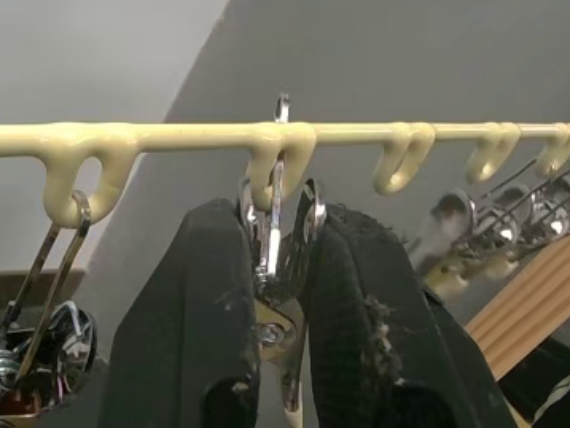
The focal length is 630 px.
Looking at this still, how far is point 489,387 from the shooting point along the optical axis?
0.226 feet

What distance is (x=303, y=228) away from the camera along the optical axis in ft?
0.314

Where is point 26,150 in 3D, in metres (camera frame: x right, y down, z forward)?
(-0.036, -0.009, 0.084)

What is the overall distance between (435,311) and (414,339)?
11 millimetres

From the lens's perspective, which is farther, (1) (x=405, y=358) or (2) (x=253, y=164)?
(2) (x=253, y=164)

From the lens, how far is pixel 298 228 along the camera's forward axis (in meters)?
0.097

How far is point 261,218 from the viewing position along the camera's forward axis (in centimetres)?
10.7

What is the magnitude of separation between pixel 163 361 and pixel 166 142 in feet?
0.138

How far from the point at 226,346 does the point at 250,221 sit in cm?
3.8

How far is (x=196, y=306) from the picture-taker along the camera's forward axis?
0.228 ft

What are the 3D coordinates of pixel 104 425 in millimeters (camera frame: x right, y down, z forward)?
(-18, 21, 60)

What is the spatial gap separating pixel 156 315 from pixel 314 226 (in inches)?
1.21

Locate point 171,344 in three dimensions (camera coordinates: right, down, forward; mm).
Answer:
(-12, 14, 66)

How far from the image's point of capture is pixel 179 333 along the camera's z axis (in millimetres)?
67

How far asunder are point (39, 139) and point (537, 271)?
0.426 m

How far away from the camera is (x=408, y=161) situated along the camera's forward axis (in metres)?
0.144

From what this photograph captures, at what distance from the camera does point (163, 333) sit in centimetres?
6.8

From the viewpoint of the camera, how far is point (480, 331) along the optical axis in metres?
0.493
